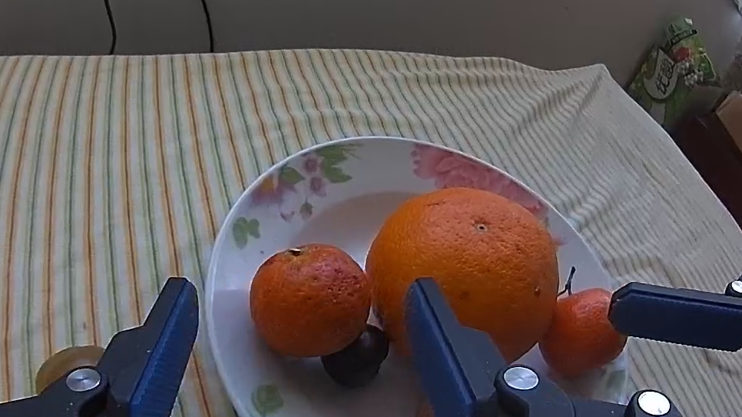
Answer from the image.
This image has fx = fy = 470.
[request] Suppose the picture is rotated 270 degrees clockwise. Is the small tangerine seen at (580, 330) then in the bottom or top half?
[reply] Top
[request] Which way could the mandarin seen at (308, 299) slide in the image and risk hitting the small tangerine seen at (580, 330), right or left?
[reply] Right
